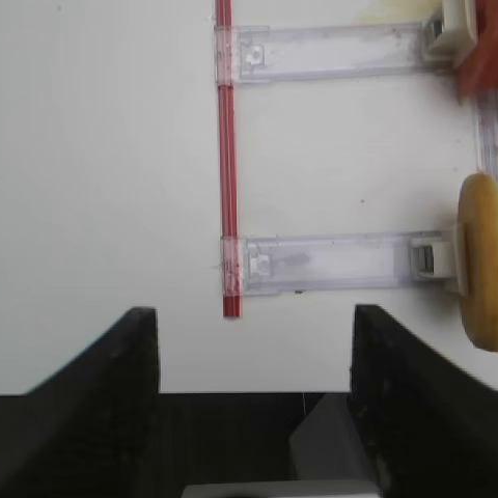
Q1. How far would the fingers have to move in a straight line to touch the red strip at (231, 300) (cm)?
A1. Around 20.9 cm, I'd say.

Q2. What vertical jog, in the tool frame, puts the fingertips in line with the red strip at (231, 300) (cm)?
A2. Move the gripper 9.6 cm down.

